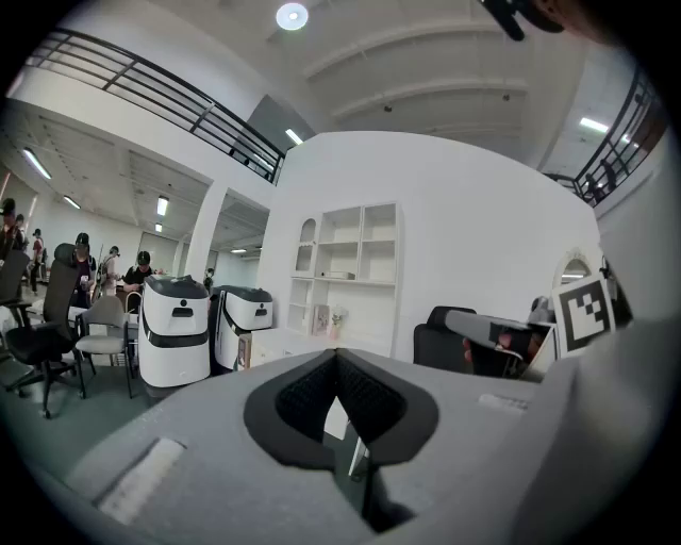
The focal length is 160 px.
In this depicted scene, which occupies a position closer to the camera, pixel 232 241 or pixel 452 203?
pixel 452 203

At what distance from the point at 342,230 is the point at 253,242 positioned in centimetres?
440.9

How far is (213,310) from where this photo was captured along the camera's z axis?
151.7cm

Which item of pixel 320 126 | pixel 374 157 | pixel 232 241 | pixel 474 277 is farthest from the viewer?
pixel 232 241

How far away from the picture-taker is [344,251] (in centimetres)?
160.3

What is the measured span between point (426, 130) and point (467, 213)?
12.562 ft

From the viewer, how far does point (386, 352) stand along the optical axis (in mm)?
1104

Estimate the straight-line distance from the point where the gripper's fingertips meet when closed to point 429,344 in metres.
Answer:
1.23

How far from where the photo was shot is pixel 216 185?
5.539ft

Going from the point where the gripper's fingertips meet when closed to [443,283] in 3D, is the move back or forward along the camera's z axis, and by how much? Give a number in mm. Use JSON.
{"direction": "forward", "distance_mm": 1018}

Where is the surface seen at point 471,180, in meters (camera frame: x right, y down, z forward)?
(1.221, -0.824, 1.118)

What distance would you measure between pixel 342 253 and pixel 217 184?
1926mm

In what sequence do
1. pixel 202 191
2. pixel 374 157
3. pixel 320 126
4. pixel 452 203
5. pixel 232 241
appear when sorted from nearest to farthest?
pixel 452 203 → pixel 374 157 → pixel 202 191 → pixel 320 126 → pixel 232 241

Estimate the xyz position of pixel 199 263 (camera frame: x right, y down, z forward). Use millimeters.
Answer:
(-1722, -77, 1616)

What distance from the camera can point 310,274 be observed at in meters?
1.44

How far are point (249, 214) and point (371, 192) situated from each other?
2.83m

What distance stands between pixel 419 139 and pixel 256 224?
3.76 m

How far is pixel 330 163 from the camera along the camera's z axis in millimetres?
1998

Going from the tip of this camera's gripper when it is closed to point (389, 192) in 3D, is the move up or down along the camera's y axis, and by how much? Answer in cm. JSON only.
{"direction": "up", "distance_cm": 83.9}

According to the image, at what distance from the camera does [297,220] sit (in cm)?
206.9

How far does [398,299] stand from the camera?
1.14m

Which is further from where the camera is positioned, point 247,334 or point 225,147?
point 225,147

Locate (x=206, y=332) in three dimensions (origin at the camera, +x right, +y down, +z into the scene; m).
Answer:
(-1.177, 0.562, 1.140)

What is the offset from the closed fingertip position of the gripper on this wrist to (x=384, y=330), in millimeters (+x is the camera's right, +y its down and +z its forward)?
(375, 462, 1174)

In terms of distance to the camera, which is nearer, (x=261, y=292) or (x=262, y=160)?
(x=261, y=292)

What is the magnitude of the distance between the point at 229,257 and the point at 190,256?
591.8 cm

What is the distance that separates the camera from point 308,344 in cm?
116.2
